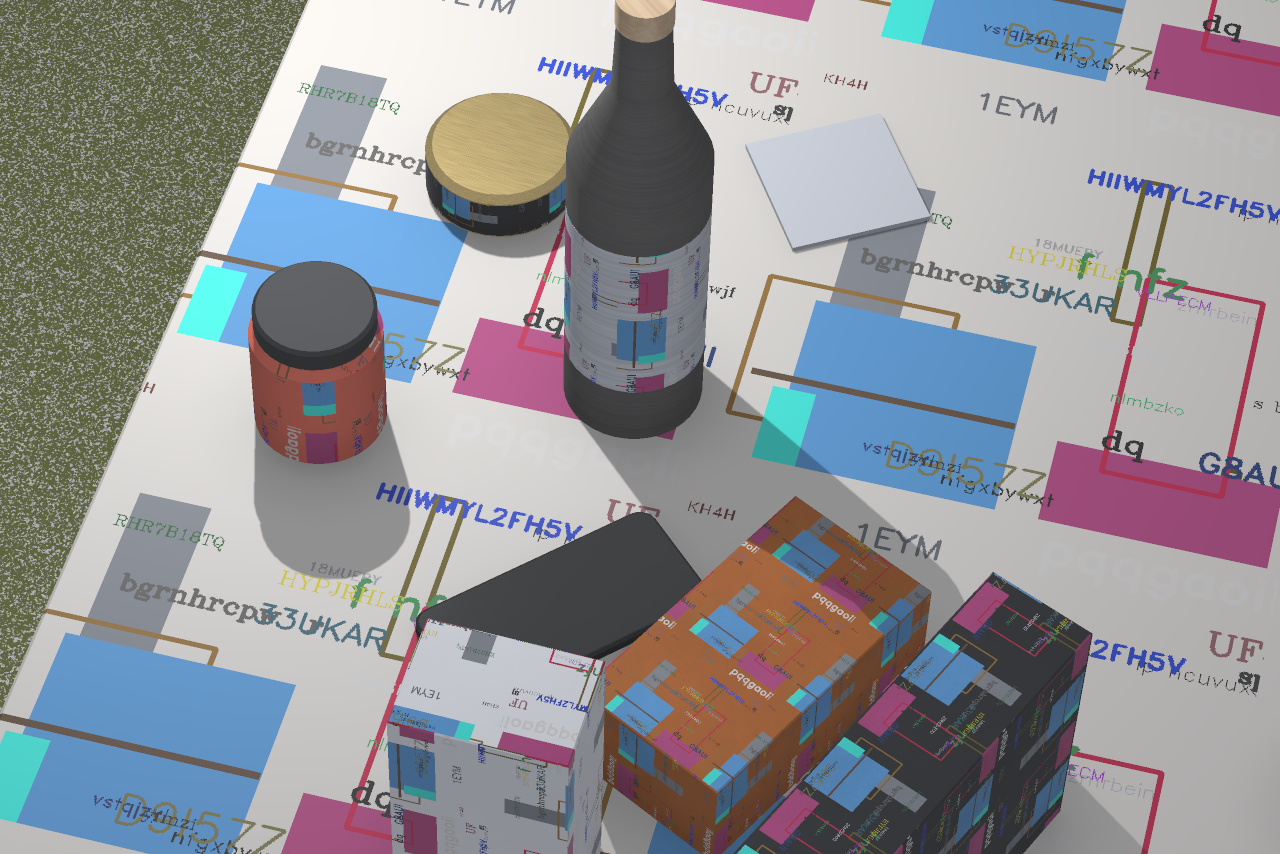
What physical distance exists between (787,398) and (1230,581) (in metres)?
0.261

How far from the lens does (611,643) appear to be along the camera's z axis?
2.147 meters

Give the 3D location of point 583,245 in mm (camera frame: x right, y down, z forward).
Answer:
(-29, -93, 2137)

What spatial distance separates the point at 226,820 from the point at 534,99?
0.489 meters

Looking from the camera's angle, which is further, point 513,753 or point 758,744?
point 758,744

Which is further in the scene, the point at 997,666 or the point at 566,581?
the point at 566,581

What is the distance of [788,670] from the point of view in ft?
6.796

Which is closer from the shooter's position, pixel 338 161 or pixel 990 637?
pixel 990 637

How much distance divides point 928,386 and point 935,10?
28.6 cm

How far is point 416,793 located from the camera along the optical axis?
1.970 m

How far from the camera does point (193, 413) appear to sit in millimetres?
2246

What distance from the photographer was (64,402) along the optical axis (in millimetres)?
3228

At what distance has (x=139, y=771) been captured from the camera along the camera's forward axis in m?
2.101

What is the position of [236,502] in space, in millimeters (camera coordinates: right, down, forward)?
(-215, 40, 2209)

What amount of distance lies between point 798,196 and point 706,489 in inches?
8.45

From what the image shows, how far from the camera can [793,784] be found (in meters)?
2.103

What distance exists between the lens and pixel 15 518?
10.358 ft

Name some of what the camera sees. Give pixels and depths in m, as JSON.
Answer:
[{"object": "can", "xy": [498, 164], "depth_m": 2.317}, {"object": "phone", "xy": [580, 591], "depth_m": 2.167}]
